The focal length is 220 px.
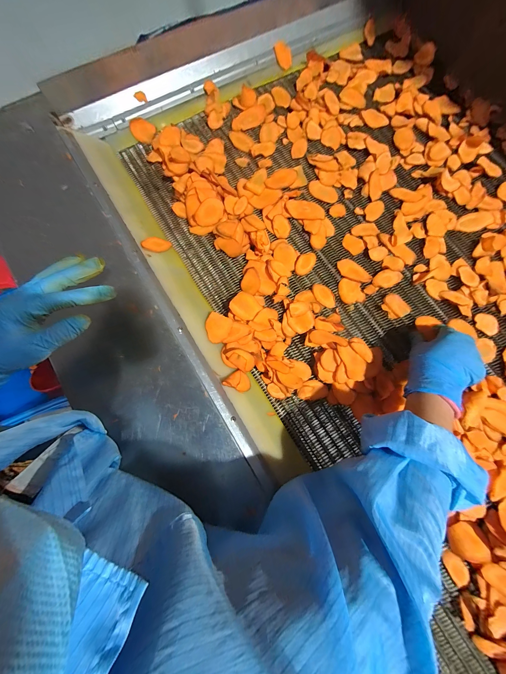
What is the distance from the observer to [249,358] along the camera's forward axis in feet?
1.125

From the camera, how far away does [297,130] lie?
49.0 cm

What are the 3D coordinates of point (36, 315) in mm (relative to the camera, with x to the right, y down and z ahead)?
(-239, -24, 244)

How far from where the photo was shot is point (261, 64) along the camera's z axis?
1.682 ft

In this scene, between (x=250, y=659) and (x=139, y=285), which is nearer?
(x=250, y=659)

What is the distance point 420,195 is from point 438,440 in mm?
479

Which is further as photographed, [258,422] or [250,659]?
[258,422]

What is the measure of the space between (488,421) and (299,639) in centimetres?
41.8

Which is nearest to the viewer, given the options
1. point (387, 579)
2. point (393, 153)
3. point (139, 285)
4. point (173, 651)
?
point (173, 651)

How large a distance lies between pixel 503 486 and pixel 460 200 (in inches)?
20.58

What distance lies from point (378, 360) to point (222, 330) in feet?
0.884

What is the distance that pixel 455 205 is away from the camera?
0.457 metres

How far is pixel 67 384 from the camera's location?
1.294ft

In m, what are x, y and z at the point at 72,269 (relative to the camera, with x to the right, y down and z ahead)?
(-0.223, -0.084, 0.274)

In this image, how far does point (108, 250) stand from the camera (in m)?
0.382

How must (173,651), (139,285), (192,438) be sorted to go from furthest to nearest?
(139,285) → (192,438) → (173,651)

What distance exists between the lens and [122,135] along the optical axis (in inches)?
19.52

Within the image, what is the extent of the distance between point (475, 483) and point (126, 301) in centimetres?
50.7

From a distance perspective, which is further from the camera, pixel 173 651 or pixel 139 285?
pixel 139 285

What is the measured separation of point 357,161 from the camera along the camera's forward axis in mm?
474

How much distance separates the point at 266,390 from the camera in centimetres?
38.4

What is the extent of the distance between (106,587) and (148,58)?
2.594 ft

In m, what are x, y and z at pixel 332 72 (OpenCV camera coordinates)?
(0.187, -0.620, 0.520)
